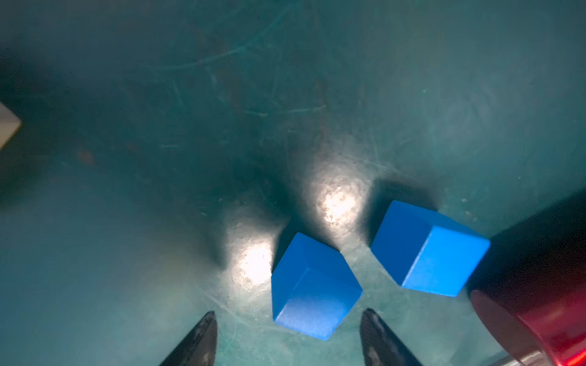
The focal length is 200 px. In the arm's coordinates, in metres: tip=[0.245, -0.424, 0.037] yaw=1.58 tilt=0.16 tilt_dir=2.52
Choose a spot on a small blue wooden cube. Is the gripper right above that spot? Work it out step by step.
Small blue wooden cube: pixel (316, 286)
Spot straight below the gripper: (287, 321)
Gap right in the picture ≈ 0.013 m
Gap up in the picture ≈ 0.018 m
Picture right, in the arm's axes = (cos(yaw), sin(yaw)) = (cos(1.58), sin(1.58)) = (-0.009, 1.000)
Picture up, in the arm's axes = (-sin(yaw), cos(yaw)) = (-1.000, -0.009)
Move = gap right × picture right + gap up × picture up = 0.013 × (-0.009, 1.000) + 0.018 × (-1.000, -0.009) = (-0.018, 0.013) m
Target = tip + move = (0.245, -0.424) + (-0.018, 0.013) = (0.227, -0.411) m
Length of the move = √((-0.018)² + 0.013²) = 0.022 m
Lined up (within 0.02 m)? 0.022 ≥ 0.02, so no
